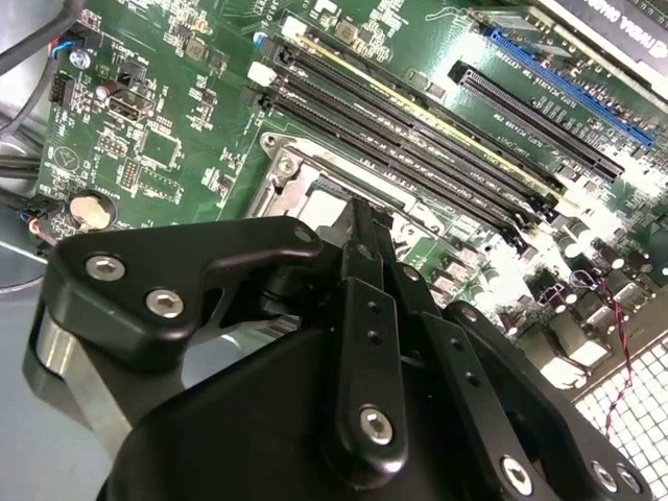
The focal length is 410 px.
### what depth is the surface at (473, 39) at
It's 168 millimetres away.

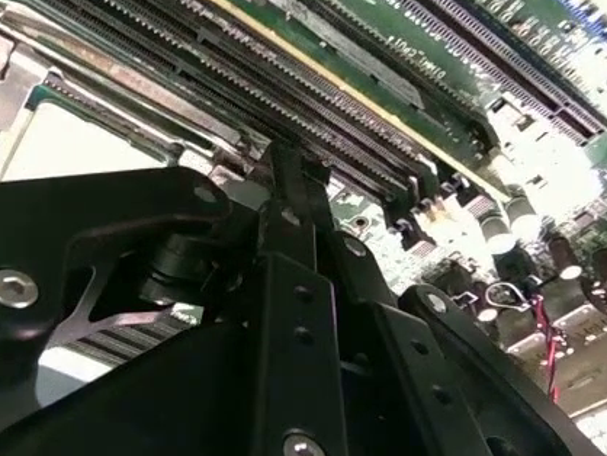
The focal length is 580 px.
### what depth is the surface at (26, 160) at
It's 152 millimetres away.

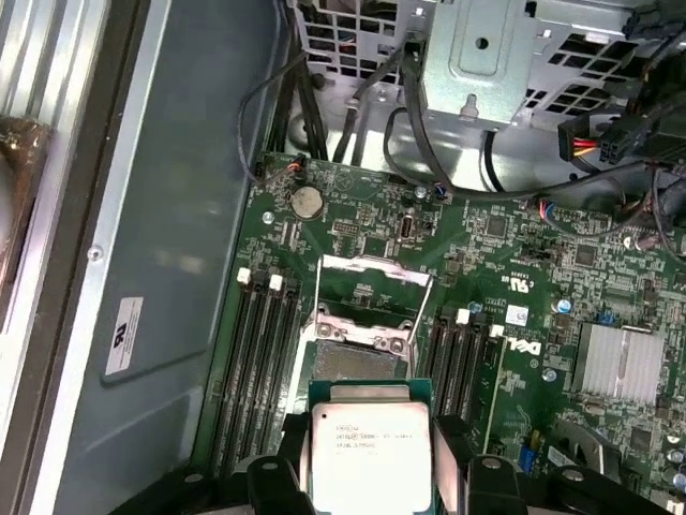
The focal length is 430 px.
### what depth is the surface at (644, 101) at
It's 192 millimetres away.

